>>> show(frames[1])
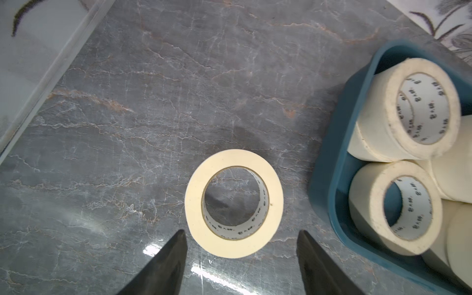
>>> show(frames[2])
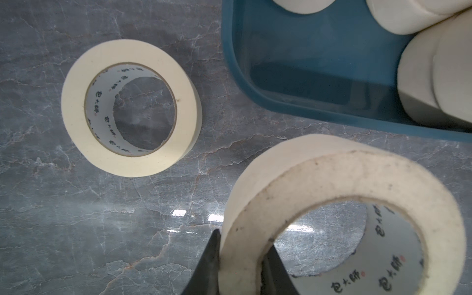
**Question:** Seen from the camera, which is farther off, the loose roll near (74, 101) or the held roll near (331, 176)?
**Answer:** the loose roll

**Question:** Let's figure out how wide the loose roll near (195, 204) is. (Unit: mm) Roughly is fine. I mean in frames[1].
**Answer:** 115mm

